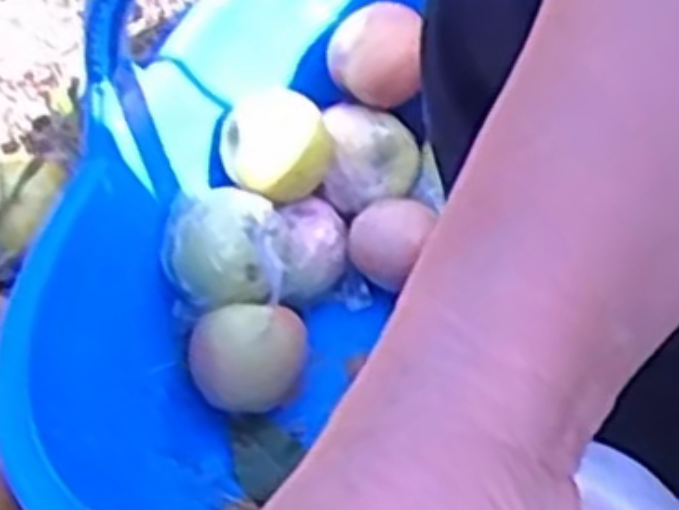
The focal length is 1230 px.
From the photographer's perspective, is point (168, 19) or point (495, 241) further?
point (168, 19)

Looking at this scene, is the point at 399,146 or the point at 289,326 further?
the point at 399,146

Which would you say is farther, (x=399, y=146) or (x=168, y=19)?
(x=168, y=19)

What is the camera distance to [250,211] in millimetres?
762

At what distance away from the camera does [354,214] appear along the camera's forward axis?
0.81 m

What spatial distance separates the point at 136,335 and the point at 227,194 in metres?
0.10

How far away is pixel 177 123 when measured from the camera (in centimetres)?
77.6

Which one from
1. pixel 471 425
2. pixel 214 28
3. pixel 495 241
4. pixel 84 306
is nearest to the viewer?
pixel 471 425

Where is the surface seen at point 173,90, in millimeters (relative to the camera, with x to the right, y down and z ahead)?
(-97, -98, 761)

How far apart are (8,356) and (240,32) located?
27.4 cm

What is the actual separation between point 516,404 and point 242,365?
50.6 cm

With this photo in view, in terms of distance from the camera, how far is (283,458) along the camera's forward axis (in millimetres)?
747

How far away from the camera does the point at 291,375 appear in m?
0.74

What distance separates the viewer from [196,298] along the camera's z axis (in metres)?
0.76

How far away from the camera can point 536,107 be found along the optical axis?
0.26 m

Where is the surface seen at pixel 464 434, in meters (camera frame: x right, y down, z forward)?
(0.023, 0.033, 0.222)

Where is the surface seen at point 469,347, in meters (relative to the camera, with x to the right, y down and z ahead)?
(0.025, 0.018, 0.233)

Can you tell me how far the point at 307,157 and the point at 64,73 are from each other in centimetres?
22.9

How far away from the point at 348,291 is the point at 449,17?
419mm

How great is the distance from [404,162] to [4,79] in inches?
12.18

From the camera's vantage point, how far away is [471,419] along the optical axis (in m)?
0.22

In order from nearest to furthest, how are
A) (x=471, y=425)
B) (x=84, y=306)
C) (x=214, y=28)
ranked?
(x=471, y=425) → (x=84, y=306) → (x=214, y=28)

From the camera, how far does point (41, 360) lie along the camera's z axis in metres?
0.63
